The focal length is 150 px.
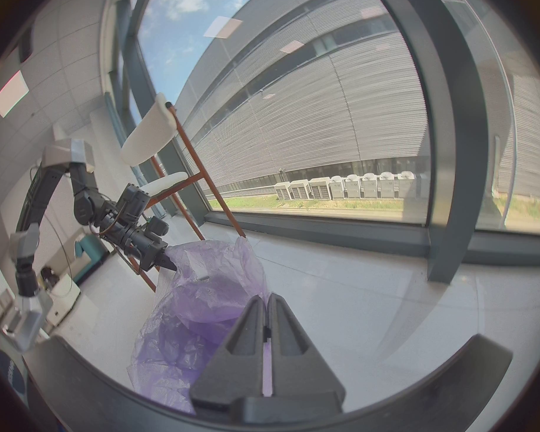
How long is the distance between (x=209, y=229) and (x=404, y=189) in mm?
1111

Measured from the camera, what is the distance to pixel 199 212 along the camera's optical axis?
3.973 ft

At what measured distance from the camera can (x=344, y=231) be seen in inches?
17.88

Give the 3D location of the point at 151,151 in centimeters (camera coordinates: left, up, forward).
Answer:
(57.8, 31.6, 59.2)

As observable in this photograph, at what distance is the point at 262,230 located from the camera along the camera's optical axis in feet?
2.38

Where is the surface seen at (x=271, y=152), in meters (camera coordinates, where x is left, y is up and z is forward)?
(-0.006, 0.229, 0.528)

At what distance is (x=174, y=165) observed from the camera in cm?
102.6

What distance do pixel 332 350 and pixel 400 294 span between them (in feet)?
0.65

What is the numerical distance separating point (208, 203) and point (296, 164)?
974mm

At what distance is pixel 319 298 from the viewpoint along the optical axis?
0.35 metres

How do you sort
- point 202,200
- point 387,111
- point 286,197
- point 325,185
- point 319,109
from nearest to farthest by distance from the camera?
point 387,111 → point 319,109 → point 325,185 → point 286,197 → point 202,200

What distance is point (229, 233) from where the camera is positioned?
2.908 feet

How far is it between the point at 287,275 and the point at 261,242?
24.1 centimetres

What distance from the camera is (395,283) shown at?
284mm

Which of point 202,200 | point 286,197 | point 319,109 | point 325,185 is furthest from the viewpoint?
point 202,200

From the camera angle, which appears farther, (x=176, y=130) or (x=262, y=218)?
(x=262, y=218)

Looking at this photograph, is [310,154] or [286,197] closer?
[310,154]

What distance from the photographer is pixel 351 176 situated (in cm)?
39.5

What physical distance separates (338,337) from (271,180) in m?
0.56

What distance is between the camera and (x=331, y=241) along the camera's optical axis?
0.47 metres

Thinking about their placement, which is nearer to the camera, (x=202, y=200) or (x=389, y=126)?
(x=389, y=126)

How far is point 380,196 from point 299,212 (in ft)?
1.03

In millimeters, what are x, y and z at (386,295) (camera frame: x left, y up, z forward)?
(-272, -183, 275)
